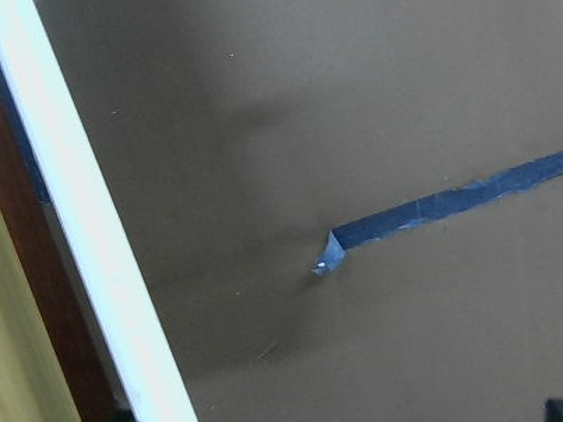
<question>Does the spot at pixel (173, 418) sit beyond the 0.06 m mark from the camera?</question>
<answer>Yes</answer>
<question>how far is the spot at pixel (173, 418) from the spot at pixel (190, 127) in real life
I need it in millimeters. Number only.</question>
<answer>158</answer>
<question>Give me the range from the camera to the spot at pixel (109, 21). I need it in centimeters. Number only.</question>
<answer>28.1</answer>
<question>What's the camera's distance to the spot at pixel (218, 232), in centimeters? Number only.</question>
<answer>27.4</answer>
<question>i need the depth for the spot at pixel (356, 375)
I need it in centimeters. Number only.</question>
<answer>26.3</answer>
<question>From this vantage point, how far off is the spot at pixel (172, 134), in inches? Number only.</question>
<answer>10.9</answer>
